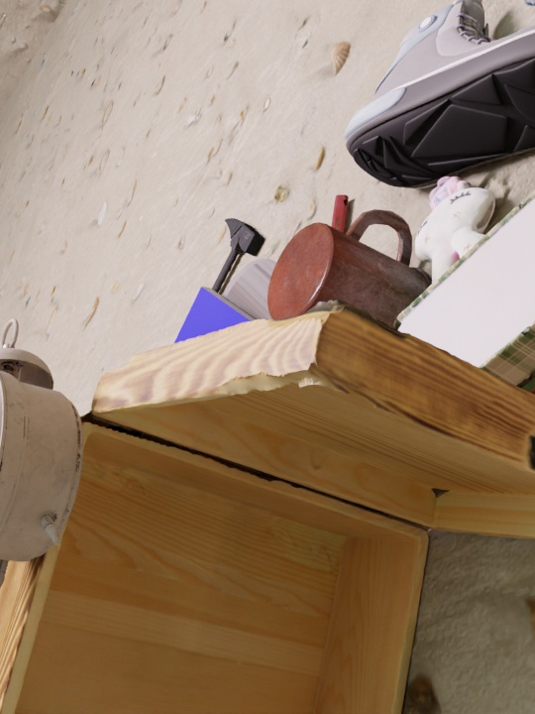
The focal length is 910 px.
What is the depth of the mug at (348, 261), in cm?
73.6
